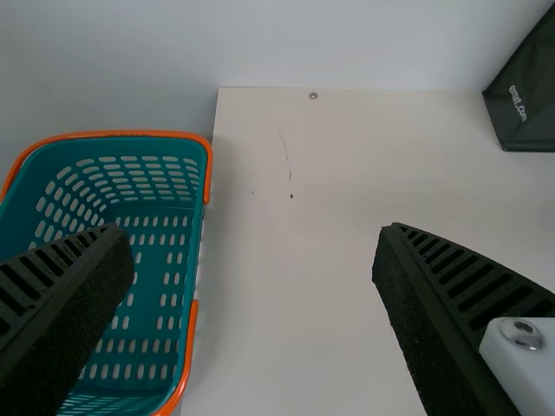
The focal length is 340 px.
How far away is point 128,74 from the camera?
0.592 m

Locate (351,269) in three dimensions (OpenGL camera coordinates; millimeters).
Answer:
(100, -89, -454)

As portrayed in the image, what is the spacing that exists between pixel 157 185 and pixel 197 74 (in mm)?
208

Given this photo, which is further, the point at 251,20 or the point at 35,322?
the point at 251,20

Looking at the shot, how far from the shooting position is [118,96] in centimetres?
63.8

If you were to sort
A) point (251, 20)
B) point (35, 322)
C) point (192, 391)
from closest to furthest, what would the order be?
point (35, 322)
point (192, 391)
point (251, 20)

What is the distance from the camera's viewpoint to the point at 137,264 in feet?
1.966

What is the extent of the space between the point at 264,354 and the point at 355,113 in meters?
0.412

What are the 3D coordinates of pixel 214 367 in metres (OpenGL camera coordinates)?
(-0.074, -0.194, -0.396)

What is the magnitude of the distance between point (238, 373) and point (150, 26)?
0.508 meters

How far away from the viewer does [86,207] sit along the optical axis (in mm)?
553

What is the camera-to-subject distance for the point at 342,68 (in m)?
0.579

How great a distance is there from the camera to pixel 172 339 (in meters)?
0.509

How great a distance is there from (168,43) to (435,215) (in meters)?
0.492

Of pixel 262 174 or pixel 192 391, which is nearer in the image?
pixel 192 391

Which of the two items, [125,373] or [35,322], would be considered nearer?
[35,322]

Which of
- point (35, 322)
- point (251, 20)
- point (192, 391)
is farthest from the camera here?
point (251, 20)

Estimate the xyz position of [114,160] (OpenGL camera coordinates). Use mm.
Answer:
(-251, 65, -519)

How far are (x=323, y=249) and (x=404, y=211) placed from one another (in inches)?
5.37

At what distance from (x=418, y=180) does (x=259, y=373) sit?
14.09 inches

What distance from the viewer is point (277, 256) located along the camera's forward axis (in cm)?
46.1

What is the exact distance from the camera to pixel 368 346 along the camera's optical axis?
0.409 meters

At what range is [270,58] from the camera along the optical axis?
56.3cm
